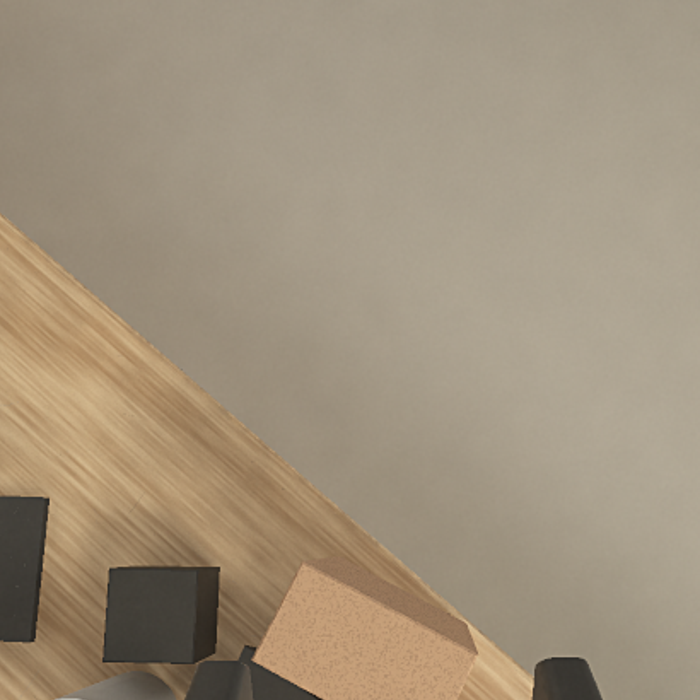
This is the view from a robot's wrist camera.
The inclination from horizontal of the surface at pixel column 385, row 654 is 0°.
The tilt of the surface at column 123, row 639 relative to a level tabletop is 0°.
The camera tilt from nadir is 14°.
